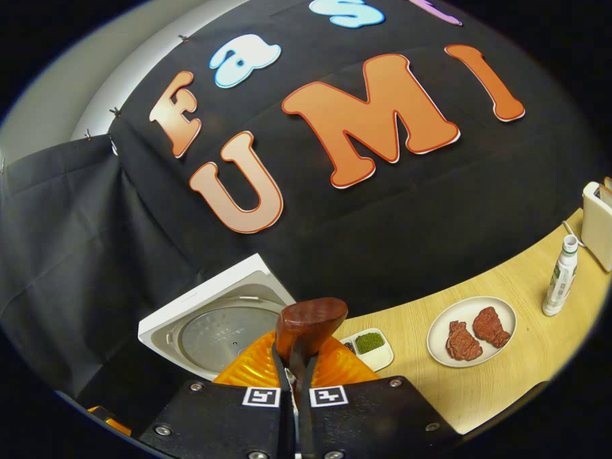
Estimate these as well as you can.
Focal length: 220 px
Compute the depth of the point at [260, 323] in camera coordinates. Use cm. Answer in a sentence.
The distance between the camera and the point at [260, 323] comes out to 24.8 centimeters.
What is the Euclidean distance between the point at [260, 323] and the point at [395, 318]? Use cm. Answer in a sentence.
A string stretched from the point at [260, 323] to the point at [395, 318] would measure 42.1 centimeters.
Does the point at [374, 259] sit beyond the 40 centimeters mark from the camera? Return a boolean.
True
